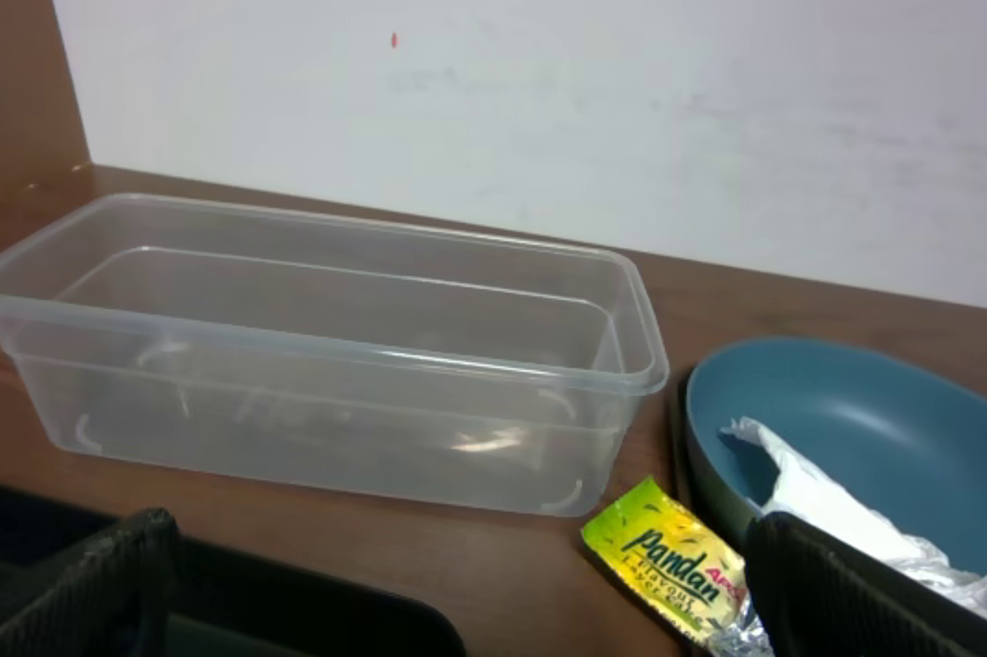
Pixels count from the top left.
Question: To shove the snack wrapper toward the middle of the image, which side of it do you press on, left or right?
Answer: right

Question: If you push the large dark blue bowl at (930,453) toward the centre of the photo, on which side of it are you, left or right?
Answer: right

